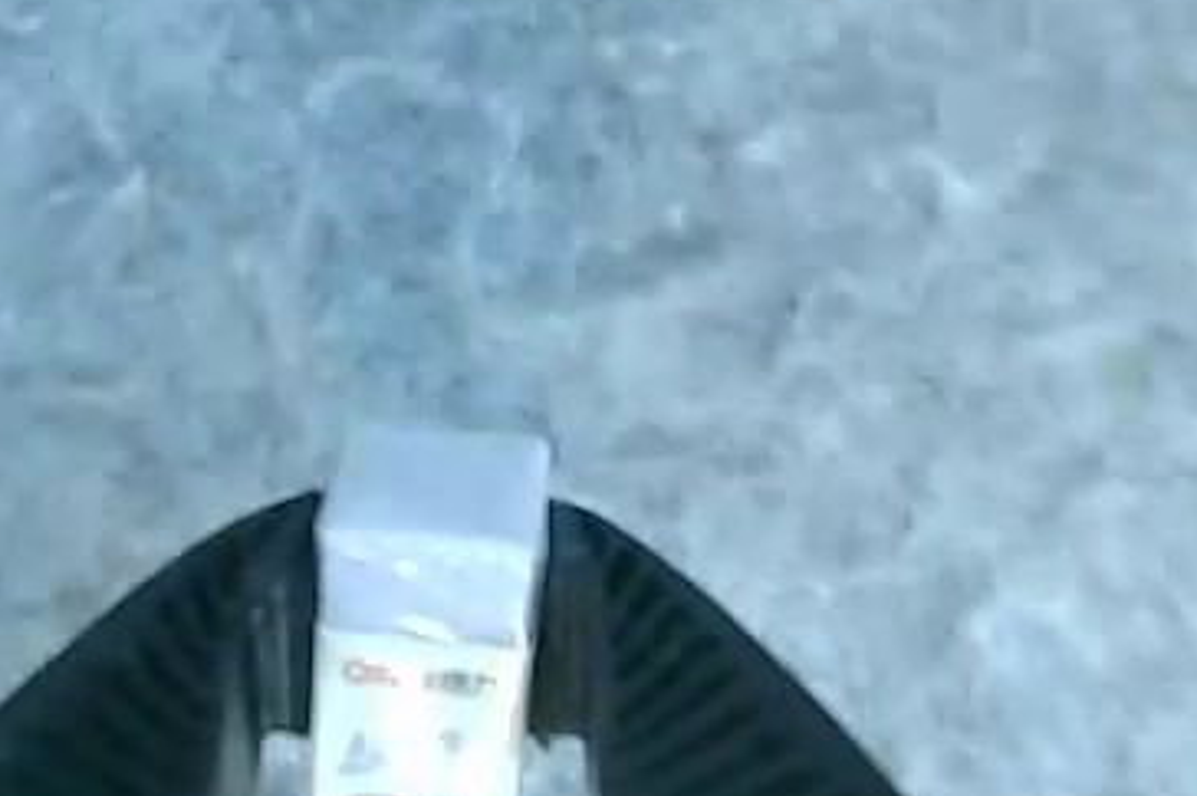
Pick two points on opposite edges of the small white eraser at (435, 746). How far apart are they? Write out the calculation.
Physical size ≈ 1.7 cm
Edges: (313, 738), (519, 752)
Size in the image = √((519 − 313)² + (752 − 738)²) = 206 px
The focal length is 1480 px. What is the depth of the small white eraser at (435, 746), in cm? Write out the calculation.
Depth = focal length × physical size ÷ size in the image = 1480 × 1.7 ÷ 206 = 12.2 cm
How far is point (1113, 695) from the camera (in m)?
0.173
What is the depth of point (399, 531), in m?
0.114
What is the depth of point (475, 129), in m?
0.145
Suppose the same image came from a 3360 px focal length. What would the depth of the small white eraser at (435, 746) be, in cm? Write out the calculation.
Depth = focal length × physical size ÷ size in the image = 3360 × 1.7 ÷ 206 = 27.7 cm
